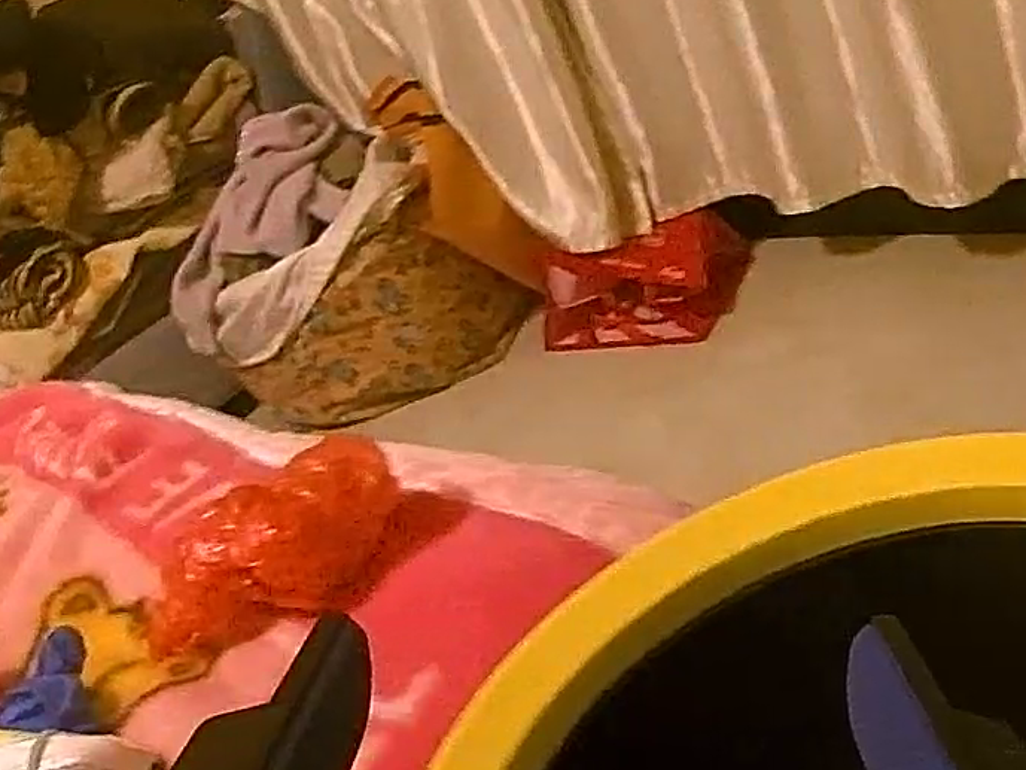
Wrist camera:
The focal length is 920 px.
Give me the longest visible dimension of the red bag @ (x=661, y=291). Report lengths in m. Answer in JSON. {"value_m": 0.35}
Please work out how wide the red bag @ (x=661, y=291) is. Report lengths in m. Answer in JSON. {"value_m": 0.19}
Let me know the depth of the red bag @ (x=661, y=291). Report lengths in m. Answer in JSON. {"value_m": 1.53}
